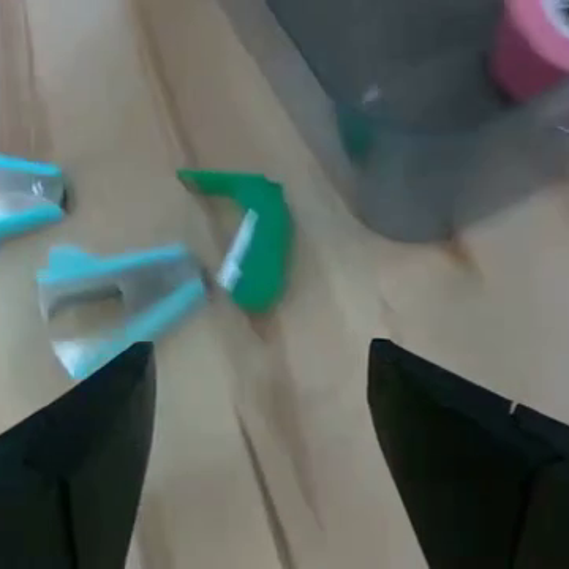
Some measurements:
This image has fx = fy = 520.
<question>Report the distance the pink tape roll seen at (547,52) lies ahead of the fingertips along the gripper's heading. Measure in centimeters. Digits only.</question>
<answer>6.2</answer>
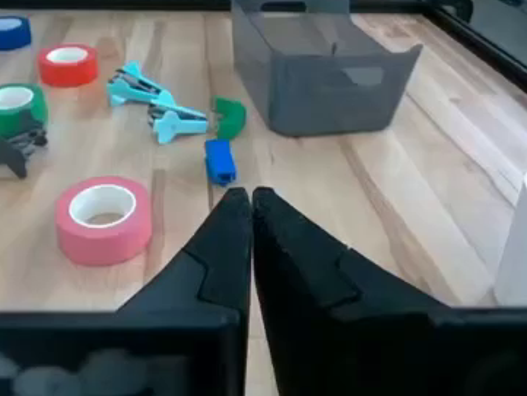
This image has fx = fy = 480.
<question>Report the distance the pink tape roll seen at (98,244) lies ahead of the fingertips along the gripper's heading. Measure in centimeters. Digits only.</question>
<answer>15.2</answer>
